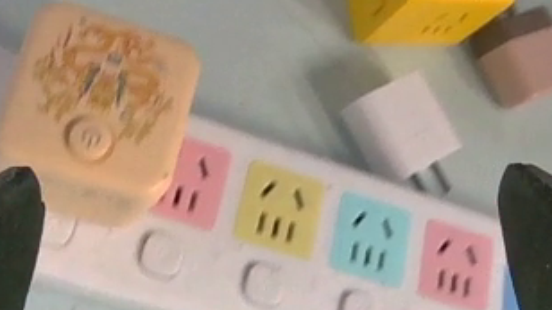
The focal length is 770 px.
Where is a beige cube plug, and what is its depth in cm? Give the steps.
Pixel: (106, 76)
Opposite edges: (10, 91), (179, 144)
Size in the image = sqrt((179 - 10)**2 + (144 - 91)**2) = 177 px
True size ~ 5.4 cm
Distance = focal length * true size / size in the image = 770 * 5.4 / 177 = 23.5 cm
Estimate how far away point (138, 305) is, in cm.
28.5
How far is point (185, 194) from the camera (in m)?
0.302
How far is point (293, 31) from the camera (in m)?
0.381
